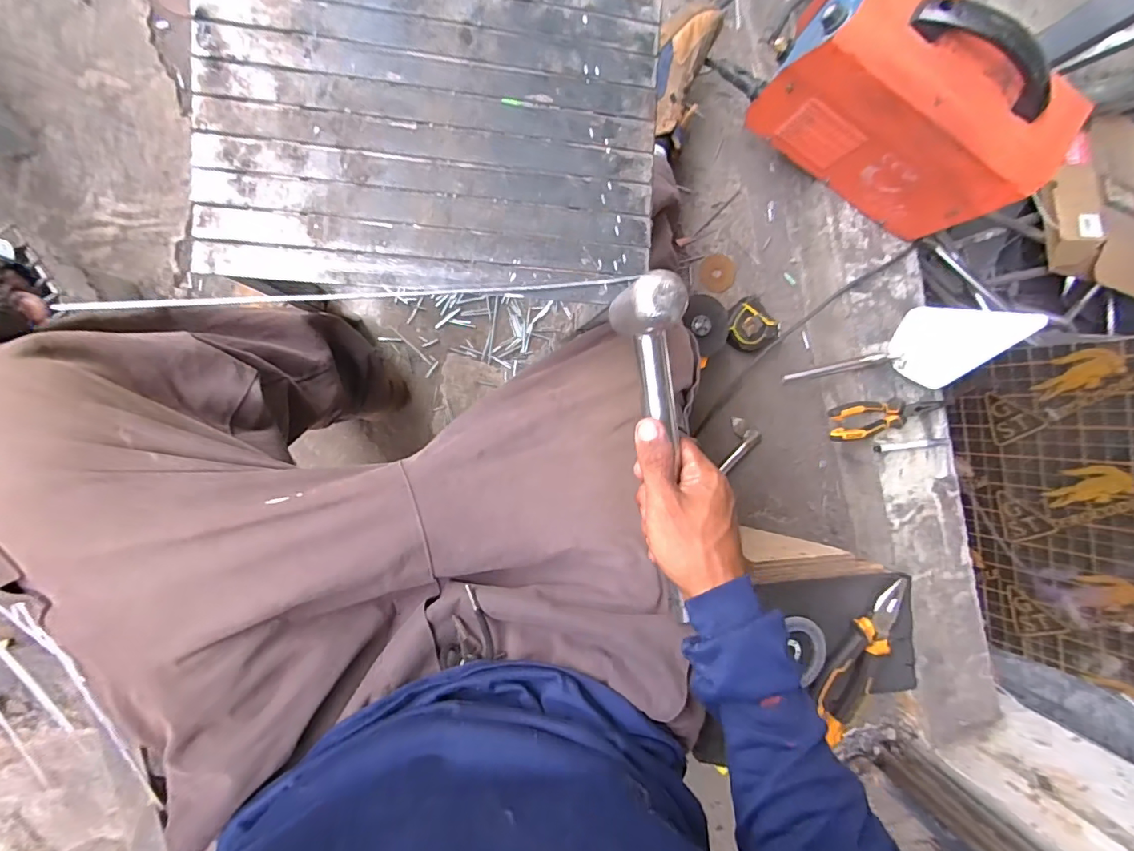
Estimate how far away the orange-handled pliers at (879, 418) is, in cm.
78.1
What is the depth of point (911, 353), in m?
0.728
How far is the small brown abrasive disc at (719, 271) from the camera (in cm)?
84.5
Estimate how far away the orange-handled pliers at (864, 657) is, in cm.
55.2
